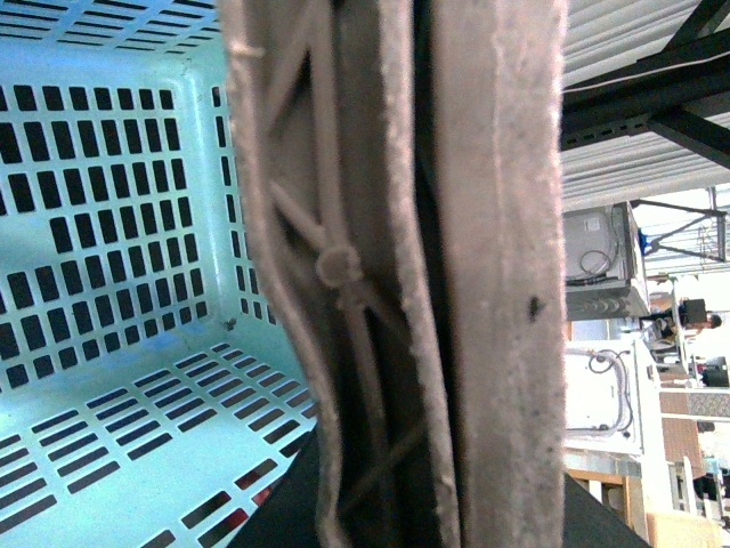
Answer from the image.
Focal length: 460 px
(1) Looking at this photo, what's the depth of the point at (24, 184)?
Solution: 25.4 centimetres
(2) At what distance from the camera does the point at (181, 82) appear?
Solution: 30.5 centimetres
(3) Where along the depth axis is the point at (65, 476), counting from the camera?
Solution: 23.4 centimetres
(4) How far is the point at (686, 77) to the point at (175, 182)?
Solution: 68.2 centimetres
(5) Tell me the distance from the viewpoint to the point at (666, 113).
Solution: 63.8 centimetres
